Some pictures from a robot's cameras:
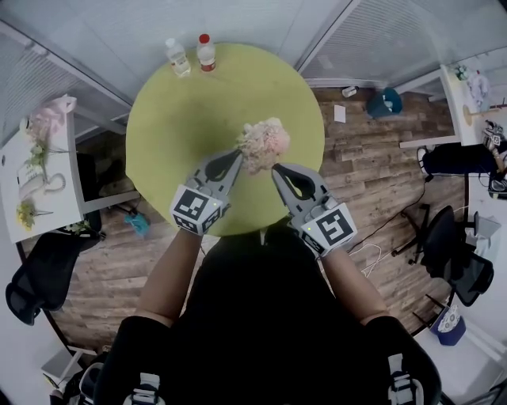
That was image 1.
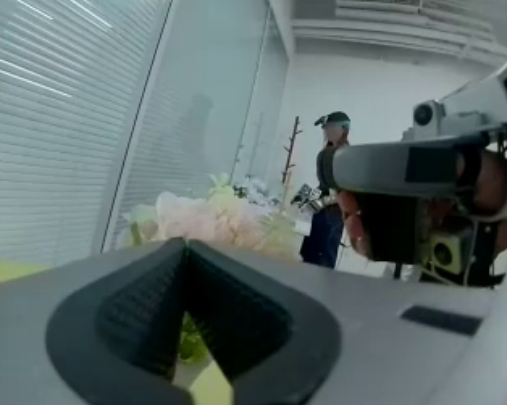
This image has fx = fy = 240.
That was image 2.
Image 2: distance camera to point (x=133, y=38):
0.58 m
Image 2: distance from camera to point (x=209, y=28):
0.93 m
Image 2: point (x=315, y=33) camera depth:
2.37 m
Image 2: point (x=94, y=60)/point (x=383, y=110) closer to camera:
Point (x=94, y=60)
